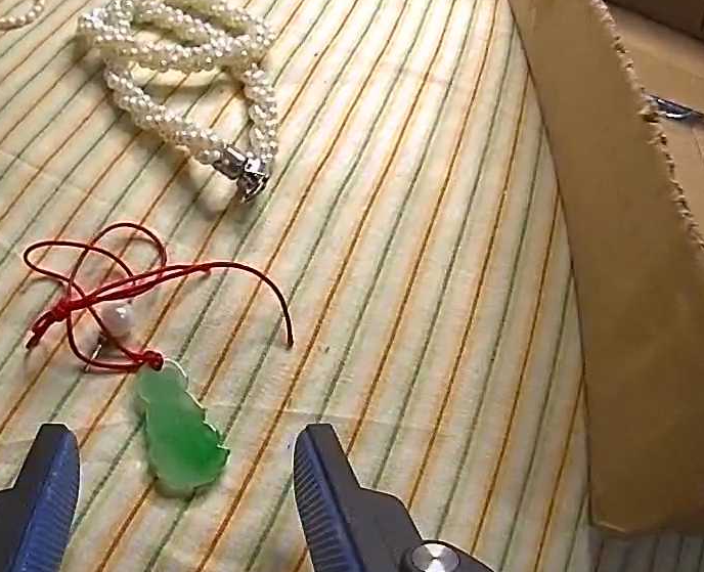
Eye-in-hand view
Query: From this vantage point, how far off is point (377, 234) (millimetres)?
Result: 175 mm
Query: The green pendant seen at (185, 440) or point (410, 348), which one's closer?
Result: the green pendant seen at (185, 440)
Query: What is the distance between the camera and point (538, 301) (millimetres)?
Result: 176 mm
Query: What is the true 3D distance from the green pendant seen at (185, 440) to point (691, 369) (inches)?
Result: 4 in
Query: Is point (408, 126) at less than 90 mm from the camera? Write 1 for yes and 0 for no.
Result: 0
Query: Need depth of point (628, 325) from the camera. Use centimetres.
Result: 14 cm
